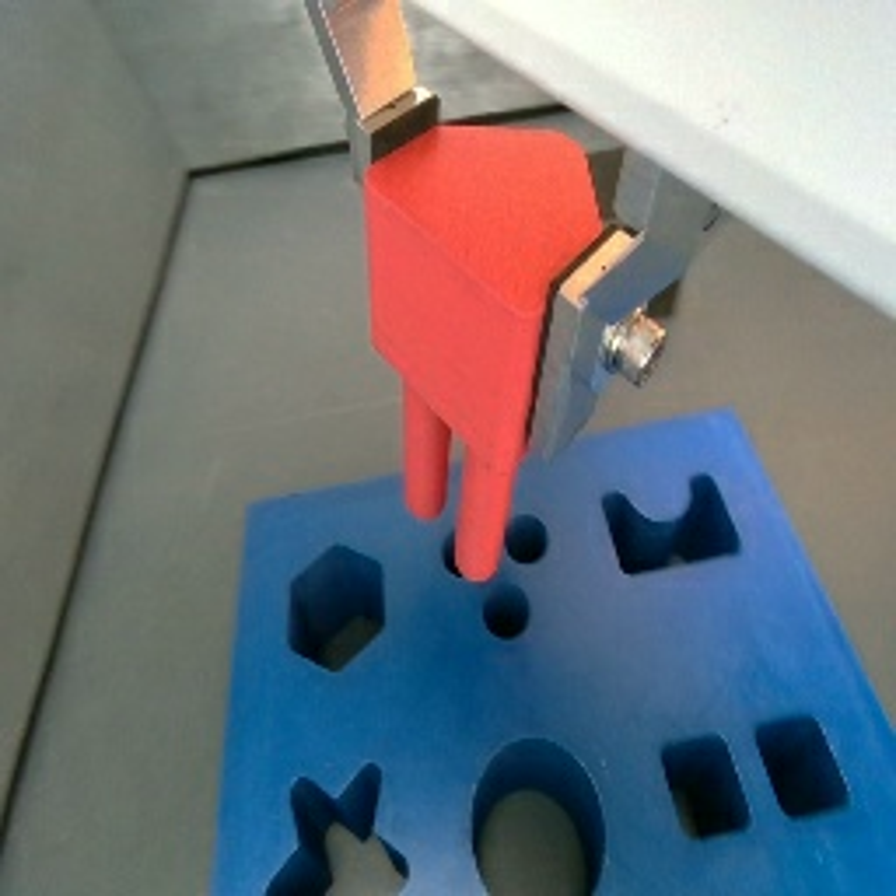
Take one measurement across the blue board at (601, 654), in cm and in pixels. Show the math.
Real span ≈ 23.0 cm
Edges: (236, 654), (852, 654)
Span in pixels = 852 − 236 = 616 px
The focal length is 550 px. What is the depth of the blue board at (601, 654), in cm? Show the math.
Depth = focal length × real span / span in pixels = 550 × 23.0 / 616 = 20.5 cm
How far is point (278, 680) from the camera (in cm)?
21.0
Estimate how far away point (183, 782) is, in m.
0.243
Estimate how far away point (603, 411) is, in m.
0.328
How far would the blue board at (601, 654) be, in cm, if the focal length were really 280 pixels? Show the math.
Depth = focal length × real span / span in pixels = 280 × 23.0 / 616 = 10.5 cm
